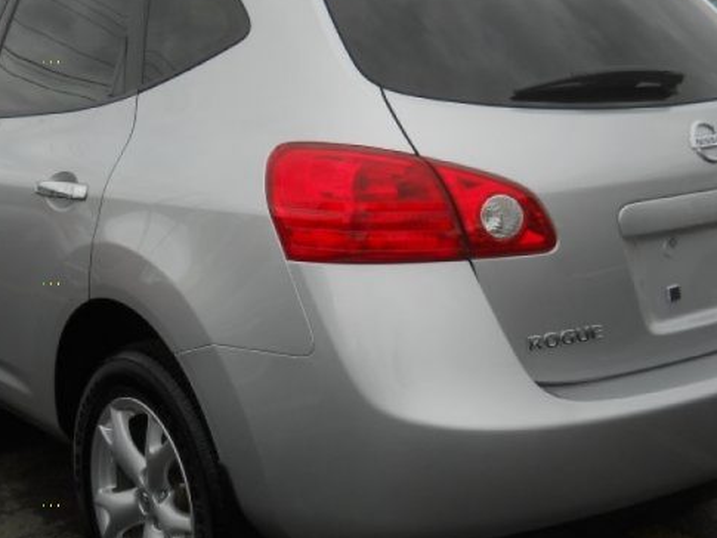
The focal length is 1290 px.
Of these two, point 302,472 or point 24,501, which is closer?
point 302,472

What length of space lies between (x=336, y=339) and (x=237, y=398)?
30cm

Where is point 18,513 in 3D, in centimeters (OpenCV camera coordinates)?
(-106, 76, 405)

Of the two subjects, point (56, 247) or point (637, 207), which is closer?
point (637, 207)

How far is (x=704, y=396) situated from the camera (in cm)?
278

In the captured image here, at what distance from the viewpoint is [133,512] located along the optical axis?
10.4 feet

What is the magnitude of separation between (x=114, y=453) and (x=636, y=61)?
1.58 m

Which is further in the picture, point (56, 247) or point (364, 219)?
point (56, 247)

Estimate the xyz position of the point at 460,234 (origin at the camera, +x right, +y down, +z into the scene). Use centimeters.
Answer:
(21, -7, 261)

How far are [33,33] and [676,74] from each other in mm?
1883

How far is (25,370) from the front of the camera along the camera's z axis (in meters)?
3.60

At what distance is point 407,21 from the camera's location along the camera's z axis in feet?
9.44

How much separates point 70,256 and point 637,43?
1491mm

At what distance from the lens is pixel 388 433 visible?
2.53 metres

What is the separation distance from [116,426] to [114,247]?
0.45 m

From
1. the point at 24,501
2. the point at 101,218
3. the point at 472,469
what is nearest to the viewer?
the point at 472,469

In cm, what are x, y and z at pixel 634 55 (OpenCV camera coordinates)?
(65, -50, 303)

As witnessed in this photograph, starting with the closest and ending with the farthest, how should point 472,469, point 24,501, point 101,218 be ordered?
point 472,469 → point 101,218 → point 24,501

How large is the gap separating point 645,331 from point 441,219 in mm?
545

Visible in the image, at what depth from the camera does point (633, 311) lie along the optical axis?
2775 mm

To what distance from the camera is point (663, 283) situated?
2828 mm

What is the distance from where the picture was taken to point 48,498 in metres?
4.17

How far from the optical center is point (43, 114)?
3543 mm
